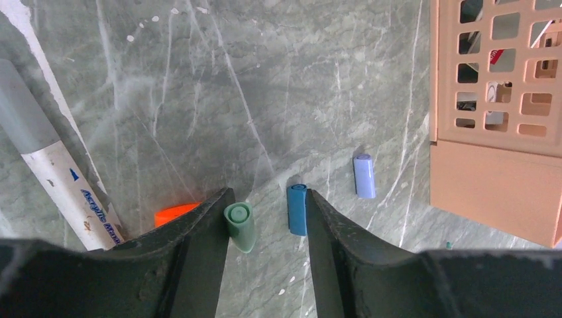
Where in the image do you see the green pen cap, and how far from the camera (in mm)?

(239, 226), 126 millimetres

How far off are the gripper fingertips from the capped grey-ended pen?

About 93 millimetres straight-line.

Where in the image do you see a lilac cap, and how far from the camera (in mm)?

(364, 176), 197 millimetres

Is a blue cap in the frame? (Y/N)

Y

